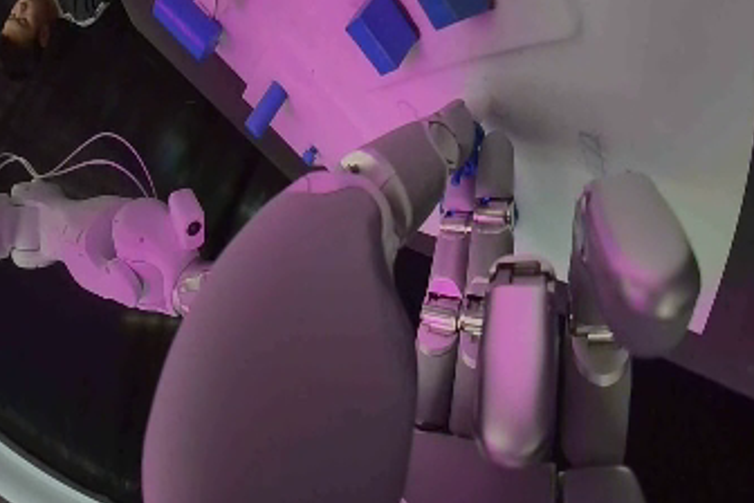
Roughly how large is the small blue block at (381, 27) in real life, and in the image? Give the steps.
Actual size ≈ 2.1 cm
Endpoints: (364, 5), (403, 54)
Apparent size = sqrt((403 - 364)^2 + (54 - 5)^2) = 63 px
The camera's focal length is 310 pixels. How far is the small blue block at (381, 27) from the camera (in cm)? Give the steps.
Distance from the camera = focal length * actual size / apparent size = 310 * 2.1 / 63 = 10.3 cm
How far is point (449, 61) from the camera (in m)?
0.113
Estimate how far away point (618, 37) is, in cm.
6.7
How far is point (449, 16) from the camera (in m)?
0.074
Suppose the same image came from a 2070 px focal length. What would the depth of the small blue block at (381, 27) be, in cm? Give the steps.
Distance from the camera = focal length * actual size / apparent size = 2070 * 2.1 / 63 = 69.0 cm
